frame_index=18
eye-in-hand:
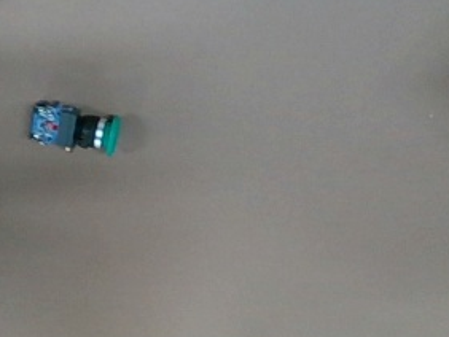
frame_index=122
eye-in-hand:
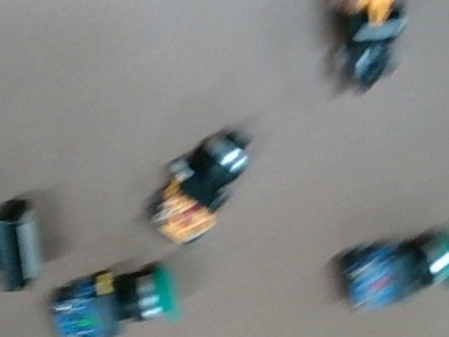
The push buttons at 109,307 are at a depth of 0.392 meters.
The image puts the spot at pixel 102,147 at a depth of 0.387 meters.
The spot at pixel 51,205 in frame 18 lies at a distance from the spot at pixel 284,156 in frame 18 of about 0.229 meters.
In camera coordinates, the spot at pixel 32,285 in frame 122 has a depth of 0.407 meters.
